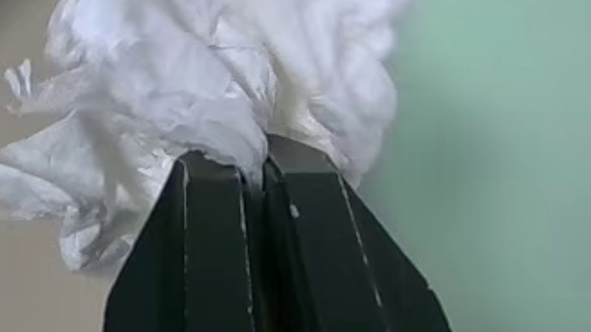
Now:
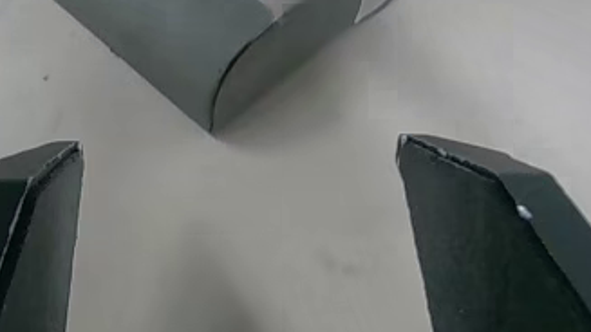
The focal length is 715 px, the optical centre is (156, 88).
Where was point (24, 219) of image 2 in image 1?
on the gripper
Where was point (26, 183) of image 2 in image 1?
on the gripper
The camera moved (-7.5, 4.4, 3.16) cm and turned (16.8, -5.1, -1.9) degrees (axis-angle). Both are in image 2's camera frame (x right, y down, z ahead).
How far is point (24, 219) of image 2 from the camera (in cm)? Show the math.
Match in image 1: it moves with the camera, so can't triangulate
Depth by eye ≈ 7.3 cm
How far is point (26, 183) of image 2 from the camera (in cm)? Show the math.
Match in image 1: it moves with the camera, so can't triangulate
Depth by eye ≈ 7.8 cm
